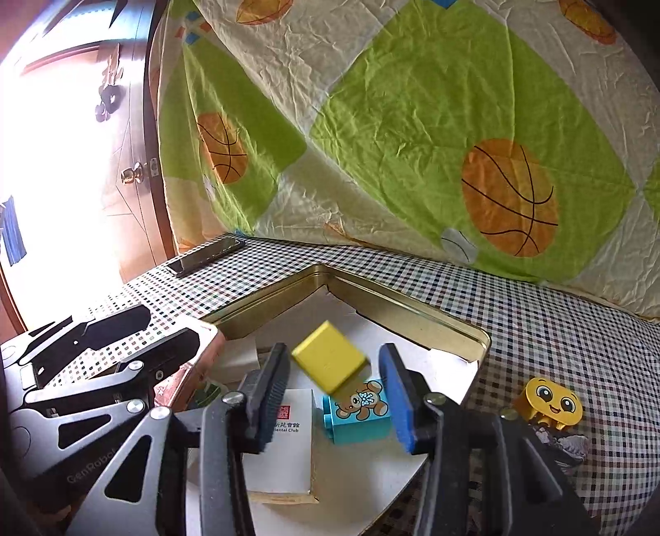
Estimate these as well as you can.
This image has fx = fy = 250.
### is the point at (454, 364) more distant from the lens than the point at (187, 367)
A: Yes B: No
A

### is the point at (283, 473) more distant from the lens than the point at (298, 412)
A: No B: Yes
A

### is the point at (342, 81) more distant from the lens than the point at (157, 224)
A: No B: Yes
A

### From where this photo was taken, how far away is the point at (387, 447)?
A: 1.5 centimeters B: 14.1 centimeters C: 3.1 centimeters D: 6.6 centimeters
B

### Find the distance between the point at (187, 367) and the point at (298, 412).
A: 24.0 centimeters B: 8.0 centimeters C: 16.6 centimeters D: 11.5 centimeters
B

